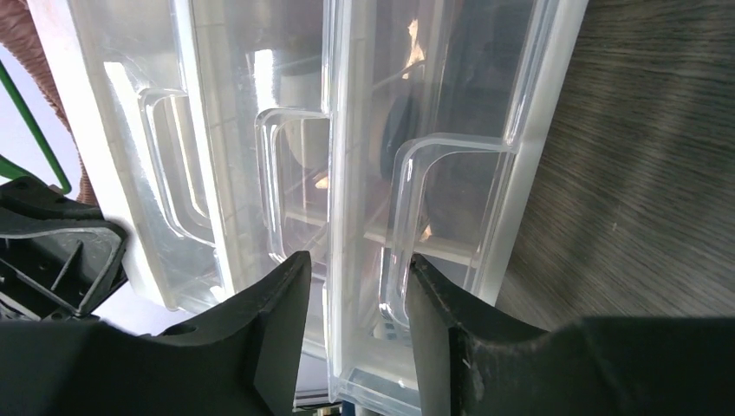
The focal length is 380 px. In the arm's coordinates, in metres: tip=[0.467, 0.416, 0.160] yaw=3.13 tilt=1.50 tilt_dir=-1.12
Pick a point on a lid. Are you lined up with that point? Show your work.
Lid: at (450, 67)
Going straight down, the gripper lands at: (654, 262)
Error right in the image ≈ -0.002 m
Error up in the image ≈ 0.092 m
Image right, in the arm's axes = (cos(yaw), sin(yaw)) = (cos(3.13), sin(3.13)) = (-1.000, 0.012)
Image up, in the arm's axes = (-sin(yaw), cos(yaw)) = (-0.012, -1.000)
Move = error right * image right + error up * image up = -0.002 * (-1.000, 0.012) + 0.092 * (-0.012, -1.000) = (0.001, -0.092) m
Target = tip + move = (0.467, 0.416) + (0.001, -0.092) = (0.468, 0.324) m
Distance to move = sqrt(0.001^2 + (-0.092)^2) = 0.092 m
Lined up (within 0.02 m)? 0.092 >= 0.02, so no
